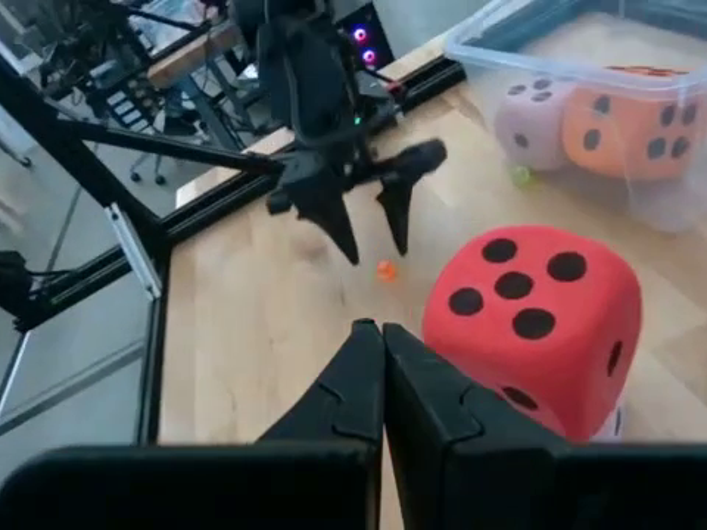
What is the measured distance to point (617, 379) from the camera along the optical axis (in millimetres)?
222

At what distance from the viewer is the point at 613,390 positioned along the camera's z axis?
22.1 cm

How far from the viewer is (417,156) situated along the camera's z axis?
424 millimetres

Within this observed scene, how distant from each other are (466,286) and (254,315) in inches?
14.01

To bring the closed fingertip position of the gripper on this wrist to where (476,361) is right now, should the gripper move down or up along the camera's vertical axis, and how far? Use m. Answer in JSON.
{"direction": "down", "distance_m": 0.024}

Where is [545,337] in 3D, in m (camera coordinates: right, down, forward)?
(0.078, 0.030, 0.196)

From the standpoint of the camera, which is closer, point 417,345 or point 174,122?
point 417,345

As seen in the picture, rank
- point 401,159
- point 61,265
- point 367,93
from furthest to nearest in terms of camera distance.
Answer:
point 61,265 > point 367,93 > point 401,159

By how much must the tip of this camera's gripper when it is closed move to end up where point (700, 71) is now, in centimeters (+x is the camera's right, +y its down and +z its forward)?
(19.2, -12.9, 16.9)

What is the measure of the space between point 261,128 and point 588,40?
250.2 cm

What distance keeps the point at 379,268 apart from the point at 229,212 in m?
0.328

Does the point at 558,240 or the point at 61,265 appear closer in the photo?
the point at 558,240

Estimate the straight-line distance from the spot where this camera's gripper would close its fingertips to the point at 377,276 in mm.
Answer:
387

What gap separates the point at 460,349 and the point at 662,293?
230mm

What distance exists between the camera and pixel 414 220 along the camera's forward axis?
53.3cm

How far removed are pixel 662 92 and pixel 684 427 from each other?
0.202m

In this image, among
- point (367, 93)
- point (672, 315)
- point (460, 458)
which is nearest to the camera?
point (460, 458)

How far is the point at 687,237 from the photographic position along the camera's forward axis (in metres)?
0.378

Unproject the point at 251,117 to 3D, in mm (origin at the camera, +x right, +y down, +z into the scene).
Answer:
(-649, -938, 3006)

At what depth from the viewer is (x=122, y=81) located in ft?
5.766

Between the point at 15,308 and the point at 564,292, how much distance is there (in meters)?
0.818

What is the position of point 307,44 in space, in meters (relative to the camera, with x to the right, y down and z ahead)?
(-0.035, -0.164, 0.353)

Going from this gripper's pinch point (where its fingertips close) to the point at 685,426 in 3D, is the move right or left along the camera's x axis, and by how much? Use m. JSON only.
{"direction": "right", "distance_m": 0.194}

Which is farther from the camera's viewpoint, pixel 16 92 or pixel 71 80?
pixel 71 80

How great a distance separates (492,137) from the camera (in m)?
0.571

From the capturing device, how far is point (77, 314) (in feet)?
2.395

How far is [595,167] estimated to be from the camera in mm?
411
